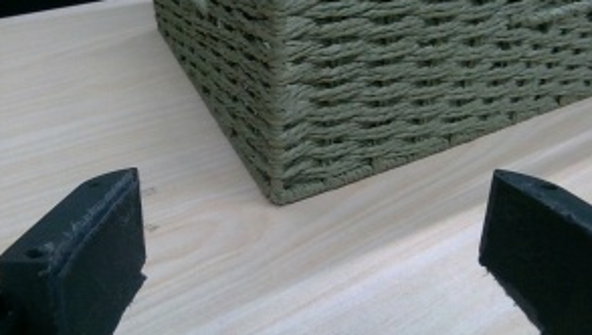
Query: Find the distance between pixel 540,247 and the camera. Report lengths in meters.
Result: approx. 0.084 meters
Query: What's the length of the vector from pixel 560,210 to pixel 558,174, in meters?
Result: approx. 0.208 meters
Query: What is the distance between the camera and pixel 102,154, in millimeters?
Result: approx. 265 millimeters
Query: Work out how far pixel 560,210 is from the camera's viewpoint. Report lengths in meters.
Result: approx. 0.080 meters
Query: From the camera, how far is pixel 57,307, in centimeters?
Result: approx. 6.5 centimeters
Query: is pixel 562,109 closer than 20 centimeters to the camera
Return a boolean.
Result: false
